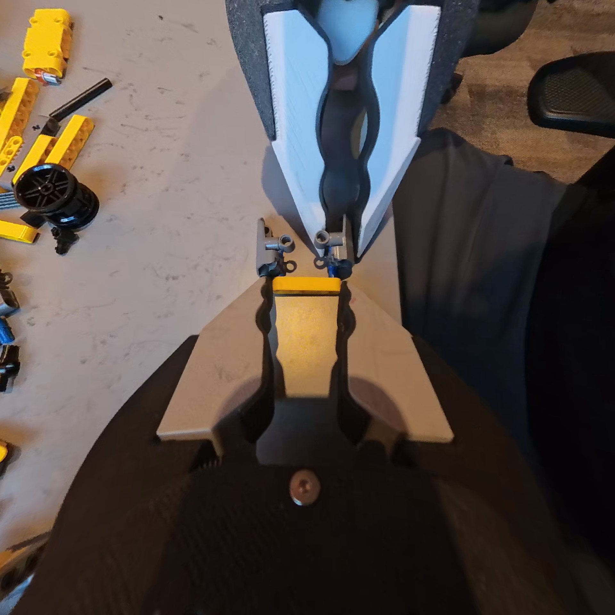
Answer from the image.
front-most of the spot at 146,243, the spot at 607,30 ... the spot at 146,243
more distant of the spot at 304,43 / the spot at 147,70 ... the spot at 147,70
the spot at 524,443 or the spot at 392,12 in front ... the spot at 392,12
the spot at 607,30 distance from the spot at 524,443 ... 2.089 m
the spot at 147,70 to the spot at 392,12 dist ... 0.181 m
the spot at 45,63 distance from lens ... 0.178 m
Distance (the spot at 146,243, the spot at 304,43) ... 0.130 m
